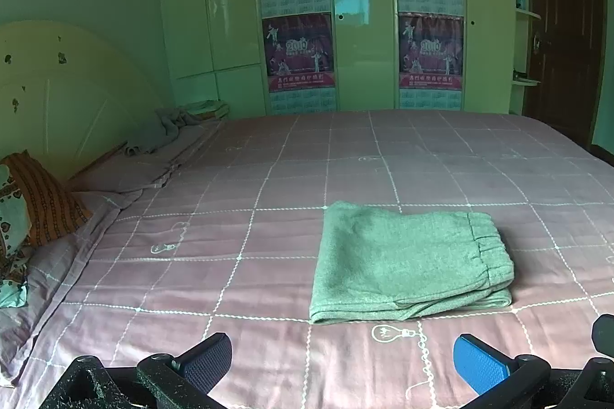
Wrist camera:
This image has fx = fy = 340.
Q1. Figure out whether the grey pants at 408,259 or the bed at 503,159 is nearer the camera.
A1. the grey pants

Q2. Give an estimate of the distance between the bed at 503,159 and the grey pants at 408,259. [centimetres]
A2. around 61.3 centimetres

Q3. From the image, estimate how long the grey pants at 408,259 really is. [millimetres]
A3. around 302 millimetres

